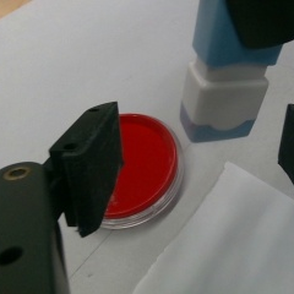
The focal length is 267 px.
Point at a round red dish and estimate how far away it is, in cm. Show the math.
Pixel: (145, 159)
Opposite edges: (138, 225), (156, 119)
Size in the image = sqrt((156 - 138)^2 + (225 - 119)^2) = 108 px
Real size ≈ 7.0 cm
Distance from the camera = focal length * real size / size in the image = 267 * 7.0 / 108 = 17.3 cm
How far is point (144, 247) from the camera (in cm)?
15.4
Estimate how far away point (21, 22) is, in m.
0.305
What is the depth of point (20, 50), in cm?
27.5
